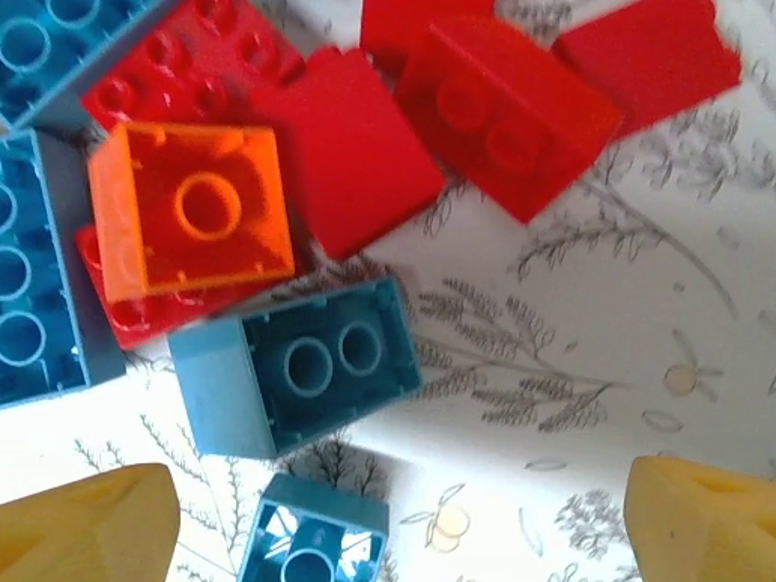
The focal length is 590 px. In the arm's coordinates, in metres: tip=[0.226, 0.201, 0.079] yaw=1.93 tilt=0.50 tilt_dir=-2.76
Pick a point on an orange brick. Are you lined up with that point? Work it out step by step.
Orange brick: pixel (188, 197)
Going straight down, the gripper lands at: (402, 411)
Error right in the picture ≈ -0.042 m
Error up in the picture ≈ 0.051 m
Picture right, in the arm's axes = (cos(yaw), sin(yaw)) = (cos(1.93), sin(1.93)) = (-0.352, 0.936)
Picture up, in the arm's axes = (-sin(yaw), cos(yaw)) = (-0.936, -0.352)
Move = error right · picture right + error up · picture up = -0.042 · (-0.352, 0.936) + 0.051 · (-0.936, -0.352) = (-0.033, -0.057) m
New position = tip + move = (0.226, 0.201) + (-0.033, -0.057) = (0.193, 0.144) m
Length of the move = √((-0.033)² + (-0.057)²) = 0.066 m
Lined up (within 0.02 m)? 0.066 ≥ 0.02, so no
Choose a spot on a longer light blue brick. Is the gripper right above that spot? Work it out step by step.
Longer light blue brick: pixel (2, 200)
Going straight down, the gripper lands at: (402, 411)
Error right in the picture ≈ -0.099 m
Error up in the picture ≈ 0.057 m
Picture right, in the arm's axes = (cos(yaw), sin(yaw)) = (cos(1.93), sin(1.93)) = (-0.352, 0.936)
Picture up, in the arm's axes = (-sin(yaw), cos(yaw)) = (-0.936, -0.352)
Move = error right · picture right + error up · picture up = -0.099 · (-0.352, 0.936) + 0.057 · (-0.936, -0.352) = (-0.019, -0.113) m
New position = tip + move = (0.226, 0.201) + (-0.019, -0.113) = (0.207, 0.088) m
Length of the move = √((-0.019)² + (-0.113)²) = 0.115 m
Lined up (within 0.02 m)? 0.115 ≥ 0.02, so no
